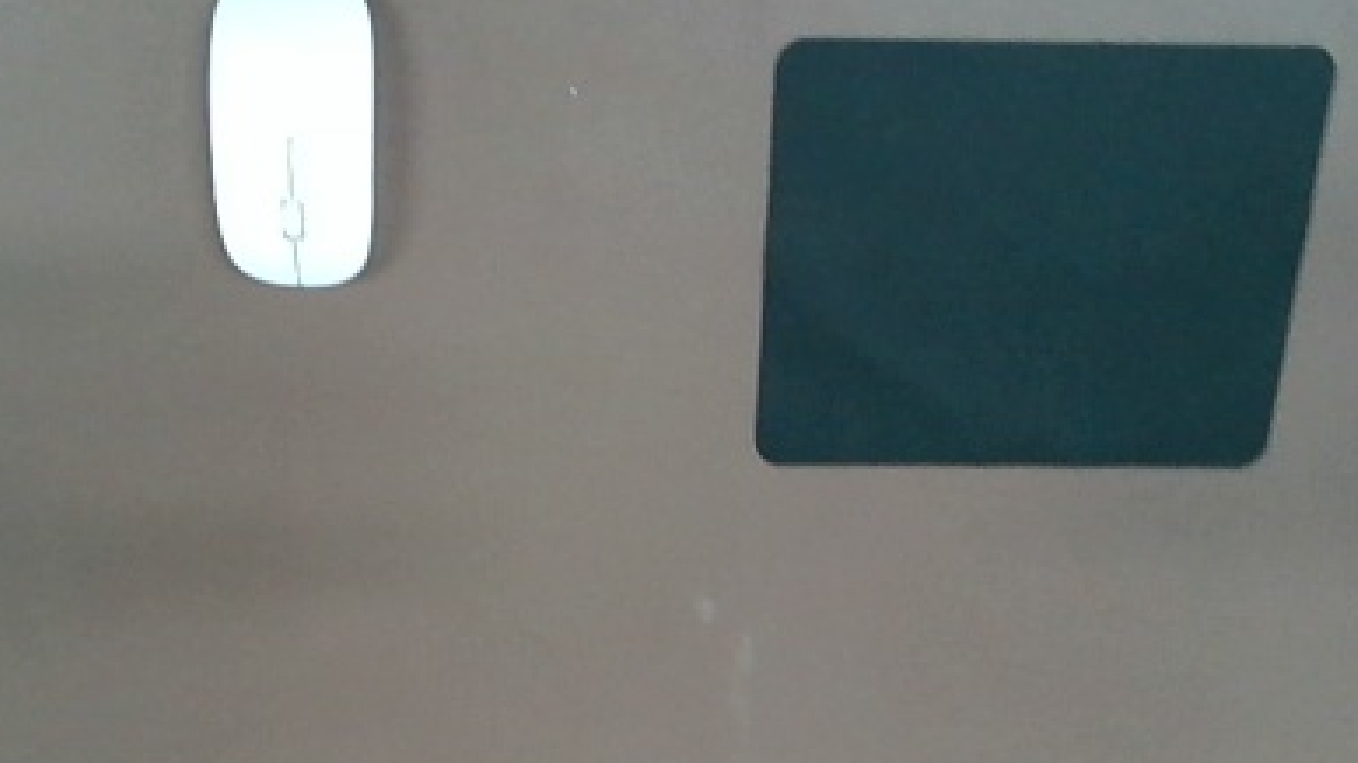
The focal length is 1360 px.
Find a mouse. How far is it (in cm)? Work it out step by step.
Position in the image: (292, 33)
Opposite edges: (211, 126), (372, 126)
Apparent size = 372 - 211 = 161 px
Real size ≈ 5.9 cm
Depth = focal length × real size / apparent size = 1360 × 5.9 / 161 = 49.8 cm
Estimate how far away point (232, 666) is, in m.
0.571
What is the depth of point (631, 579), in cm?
56.0
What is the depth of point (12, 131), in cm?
49.9
